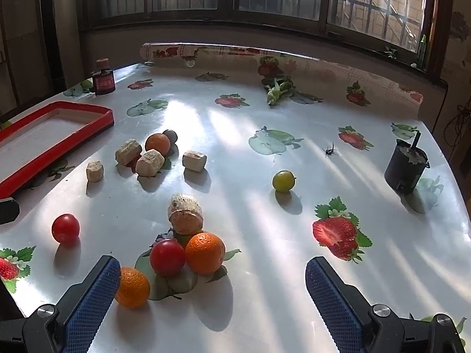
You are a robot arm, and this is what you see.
Q1. If you crop this photo a little at a time from the bottom edge, which of the small orange at [206, 249] or the dark jar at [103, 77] gets cut off first?
1) the small orange
2) the dark jar
A1. 1

Q2. If the arm drove the camera straight at either of the small orange at [206, 249] or the dark jar at the same speed, which would leave less time to stop before impact?
1) the small orange
2) the dark jar
A2. 1

Q3. If a function returns true when its first argument is farther from the camera, does `check(the dark jar, the black cup)` return true?
1) no
2) yes
A3. 2

Q4. If every pixel's y is replaced by the image height minus y, which side of the black cup does the dark jar land on, left or right?
1) right
2) left
A4. 2

Q5. Suppose a robot must pull the black cup, not push it, so it lines up with the image centre. Which side of the black cup should the gripper hold, left or right?
1) left
2) right
A5. 1

Q6. Suppose each object is pasted where the other one was. Is the small orange at [206, 249] now to the left or right of the dark jar?
1) right
2) left
A6. 2

